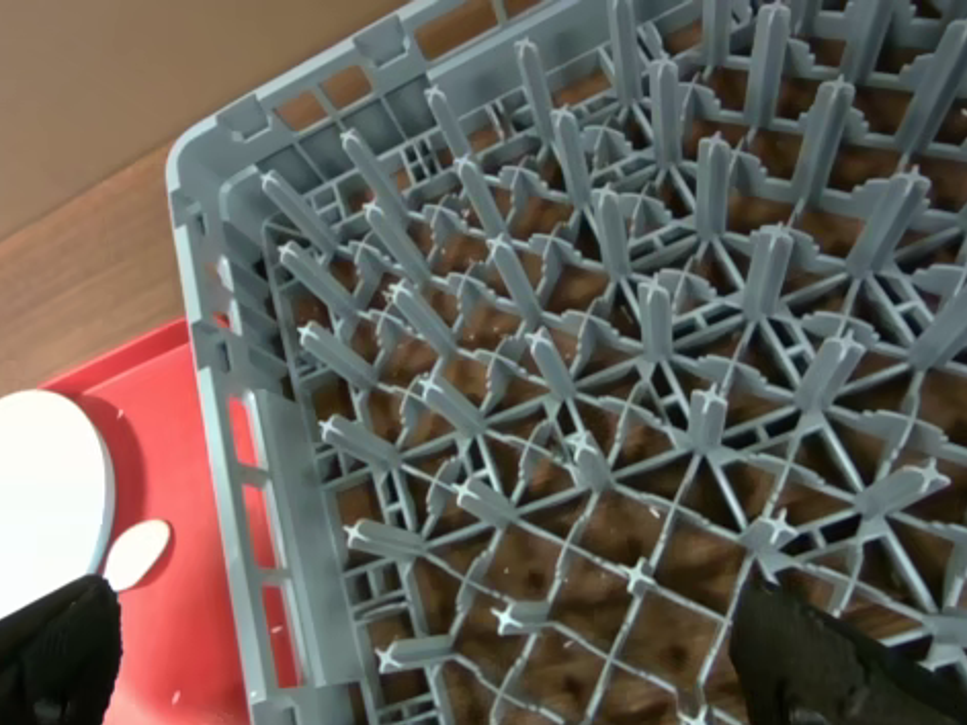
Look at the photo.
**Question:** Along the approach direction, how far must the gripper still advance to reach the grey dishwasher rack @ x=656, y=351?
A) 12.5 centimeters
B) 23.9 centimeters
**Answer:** B

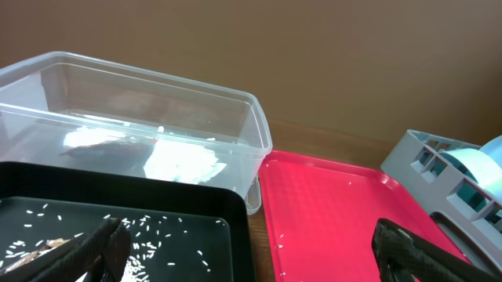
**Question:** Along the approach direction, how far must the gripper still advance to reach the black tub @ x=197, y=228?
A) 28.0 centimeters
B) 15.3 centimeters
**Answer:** B

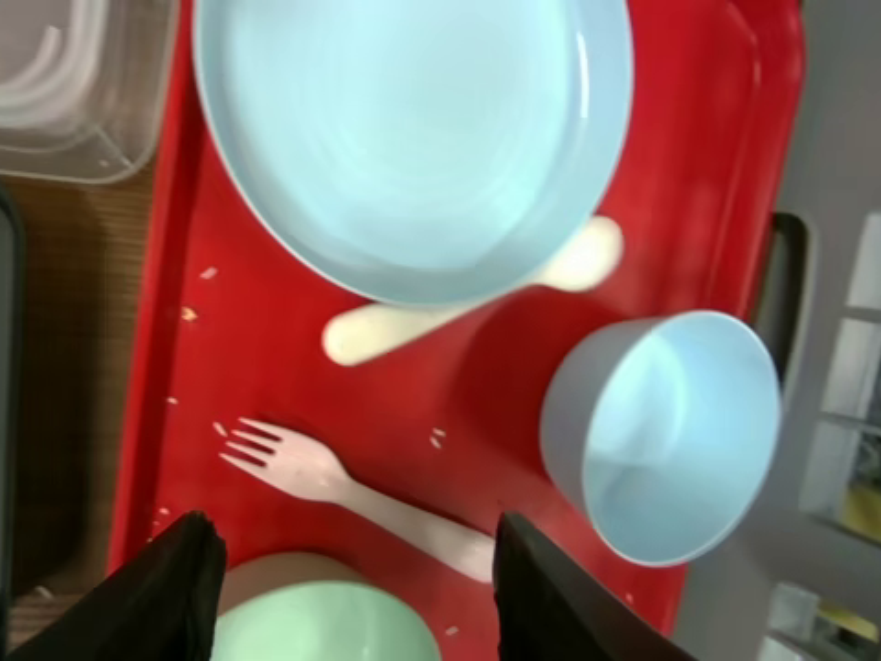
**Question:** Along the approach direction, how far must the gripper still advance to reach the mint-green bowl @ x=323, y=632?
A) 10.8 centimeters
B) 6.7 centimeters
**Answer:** A

